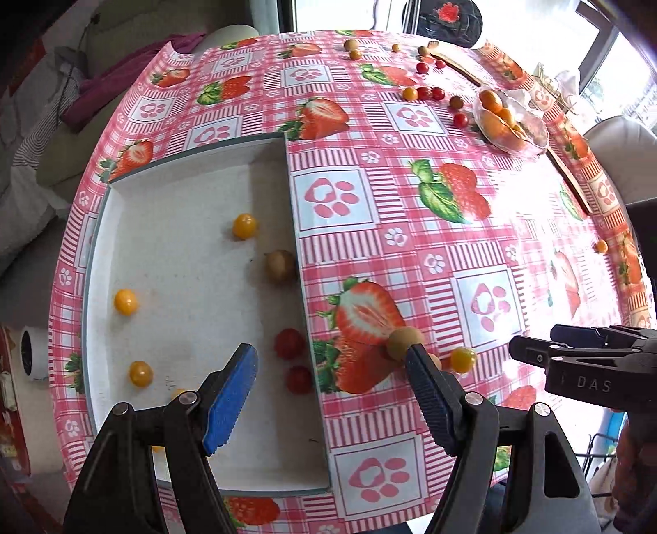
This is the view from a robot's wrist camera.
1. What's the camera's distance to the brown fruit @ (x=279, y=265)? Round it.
approximately 17 cm
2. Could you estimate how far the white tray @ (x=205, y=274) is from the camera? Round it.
approximately 19 cm
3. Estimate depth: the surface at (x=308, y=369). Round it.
approximately 16 cm
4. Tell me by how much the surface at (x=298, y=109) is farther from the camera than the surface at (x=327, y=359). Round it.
approximately 8 cm
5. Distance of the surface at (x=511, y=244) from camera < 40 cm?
yep
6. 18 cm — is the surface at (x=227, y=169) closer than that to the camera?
nope
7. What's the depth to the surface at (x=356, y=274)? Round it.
approximately 20 cm
